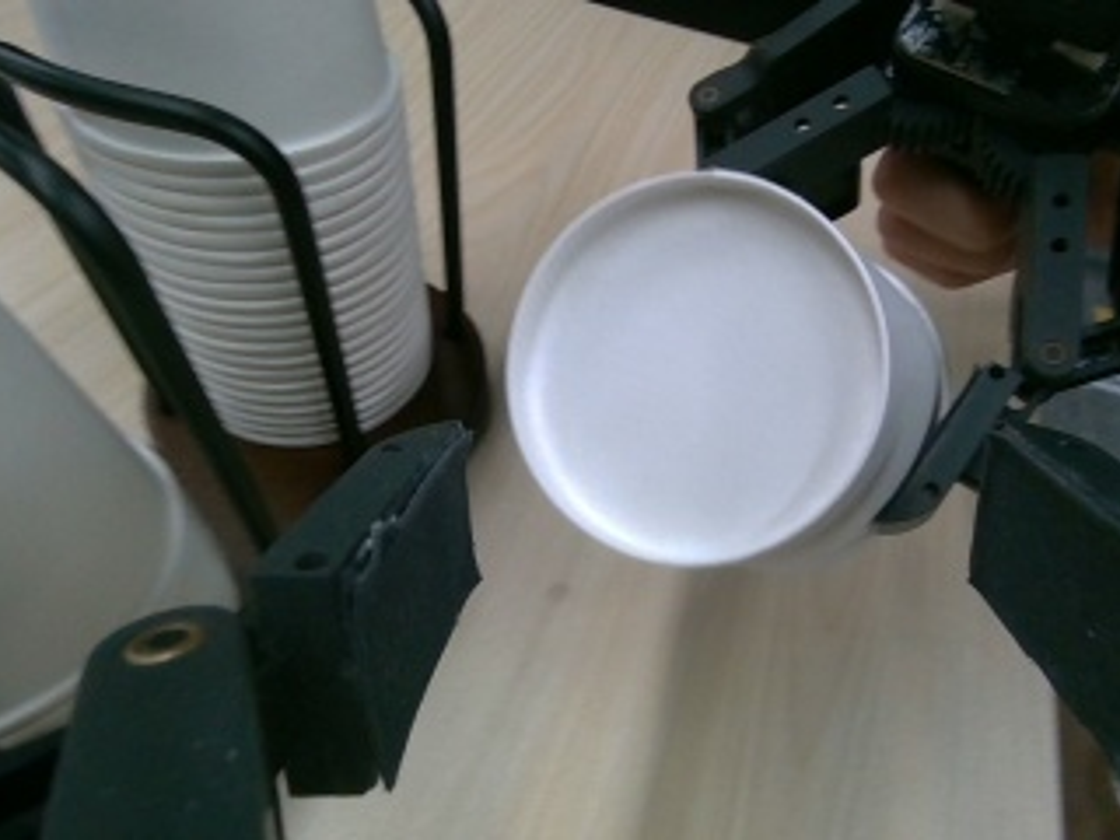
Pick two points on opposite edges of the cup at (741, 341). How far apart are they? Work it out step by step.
True span ≈ 5.3 cm
Endpoints: (595, 541), (829, 222)
Apparent span = √((829 − 595)² + (541 − 222)²) = 396 px
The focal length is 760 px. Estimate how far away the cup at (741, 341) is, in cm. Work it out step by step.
Depth = focal length × true span / apparent span = 760 × 5.3 / 396 = 10.2 cm
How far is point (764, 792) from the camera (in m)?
0.20
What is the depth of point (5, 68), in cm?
13.8
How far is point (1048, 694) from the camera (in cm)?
22.6
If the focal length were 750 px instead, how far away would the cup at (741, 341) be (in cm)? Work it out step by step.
Depth = focal length × true span / apparent span = 750 × 5.3 / 396 = 10.0 cm
